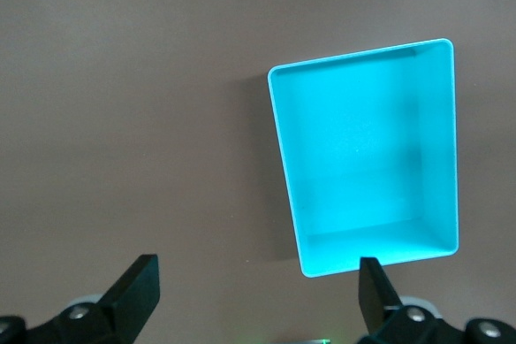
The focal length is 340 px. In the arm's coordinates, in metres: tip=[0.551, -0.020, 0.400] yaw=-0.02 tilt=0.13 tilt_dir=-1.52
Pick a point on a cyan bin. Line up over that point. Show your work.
Cyan bin: pixel (441, 148)
Where the gripper would land: (273, 117)
Error right in the image: about 0.243 m
Error up in the image: about -0.034 m
Image right, in the arm's axes = (cos(yaw), sin(yaw)) = (cos(-0.02), sin(-0.02)) = (1.000, -0.020)
Image up, in the arm's axes = (-sin(yaw), cos(yaw)) = (0.020, 1.000)
Move = error right * image right + error up * image up = 0.243 * (1.000, -0.020) + (-0.034) * (0.020, 1.000) = (0.242, -0.039) m
Goal = tip + move = (0.551, -0.020) + (0.242, -0.039) = (0.793, -0.059) m
Length of the move = sqrt(0.242^2 + (-0.039)^2) = 0.245 m
Lined up before the move (within 0.02 m)? 0.245 >= 0.02, so no
